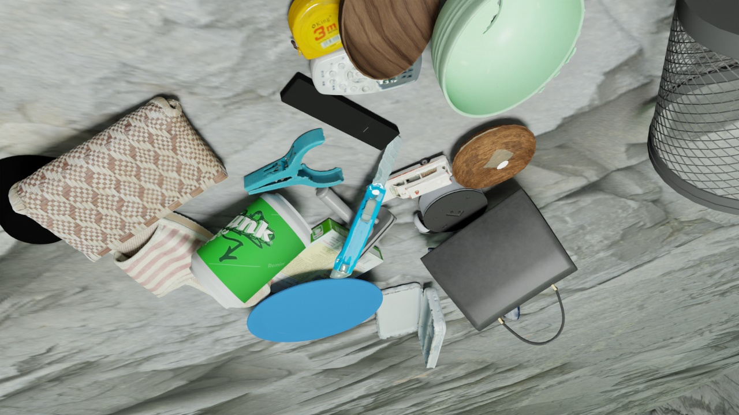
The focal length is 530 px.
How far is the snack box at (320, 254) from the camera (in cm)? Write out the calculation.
Edges: (272, 279), (383, 258)
Real size across the line of sight ~ 17.5 cm
Size in the image = sqrt((383 - 272)**2 + (279 - 258)**2) = 113 px
Distance from the camera = focal length * real size / size in the image = 530 * 17.5 / 113 = 82.1 cm
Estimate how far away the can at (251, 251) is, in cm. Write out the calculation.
Edges: (293, 207), (207, 292)
Real size across the line of sight ~ 15.1 cm
Size in the image = sqrt((293 - 207)**2 + (292 - 207)**2) = 121 px
Distance from the camera = focal length * real size / size in the image = 530 * 15.1 / 121 = 66.1 cm
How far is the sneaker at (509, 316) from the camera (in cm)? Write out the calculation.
Edges: (428, 252), (520, 316)
Real size across the line of sight ~ 19.7 cm
Size in the image = sqrt((520 - 428)**2 + (316 - 252)**2) = 112 px
Distance from the camera = focal length * real size / size in the image = 530 * 19.7 / 112 = 93.2 cm
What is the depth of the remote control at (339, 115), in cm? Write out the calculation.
Edges: (286, 84), (391, 141)
Real size across the line of sight ~ 13.4 cm
Size in the image = sqrt((391 - 286)**2 + (141 - 84)**2) = 119 px
Distance from the camera = focal length * real size / size in the image = 530 * 13.4 / 119 = 59.7 cm
